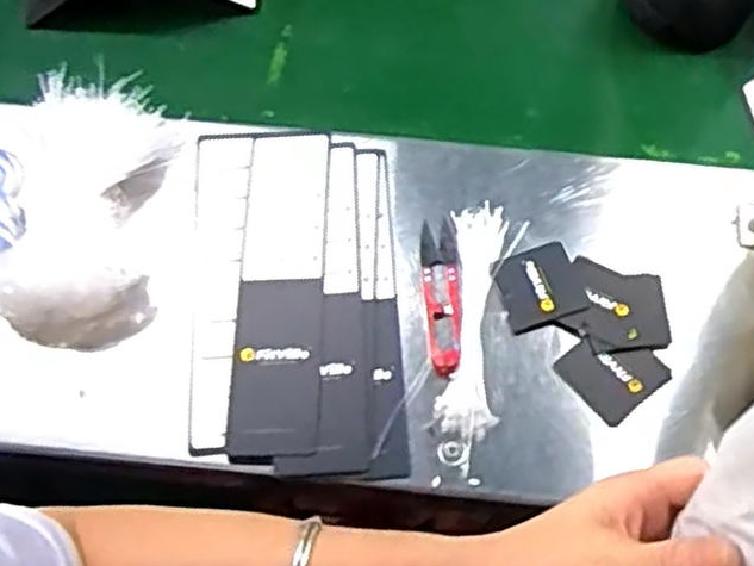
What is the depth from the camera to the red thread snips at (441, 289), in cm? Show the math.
Edges: (439, 229), (449, 378)
Physical span parallel to the image plane ≈ 9.2 cm
Span in the image = √((449 - 439)² + (378 - 229)²) = 149 px
Focal length ≈ 910 px
Distance from the camera = focal length × physical span / span in the image = 910 × 9.2 / 149 = 56.2 cm
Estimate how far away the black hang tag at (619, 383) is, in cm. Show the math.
Edges: (582, 339), (642, 402)
Physical span parallel to the image plane ≈ 5.2 cm
Span in the image = √((642 - 582)² + (402 - 339)²) = 87 px
Distance from the camera = focal length × physical span / span in the image = 910 × 5.2 / 87 = 54.4 cm
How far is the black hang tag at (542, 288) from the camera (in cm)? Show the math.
Edges: (502, 307), (581, 280)
Physical span parallel to the image plane ≈ 5.2 cm
Span in the image = √((581 - 502)² + (307 - 280)²) = 83 px
Distance from the camera = focal length × physical span / span in the image = 910 × 5.2 / 83 = 57.0 cm
